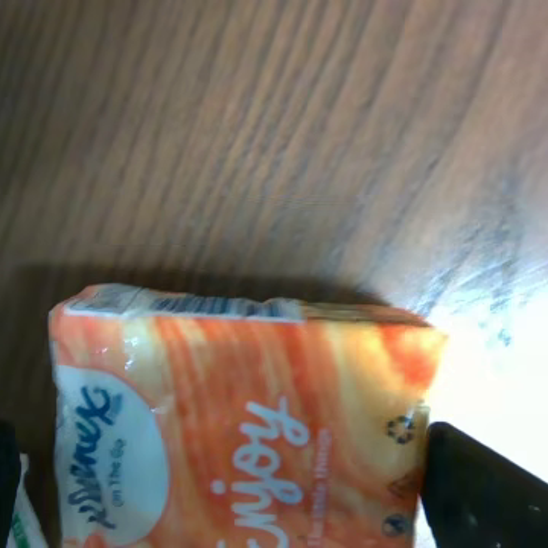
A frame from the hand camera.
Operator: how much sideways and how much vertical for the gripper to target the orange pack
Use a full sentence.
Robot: In the plane normal to the approach direction, the tool must move to align with the orange pack by 0.6 centimeters to the right and 1.1 centimeters up.
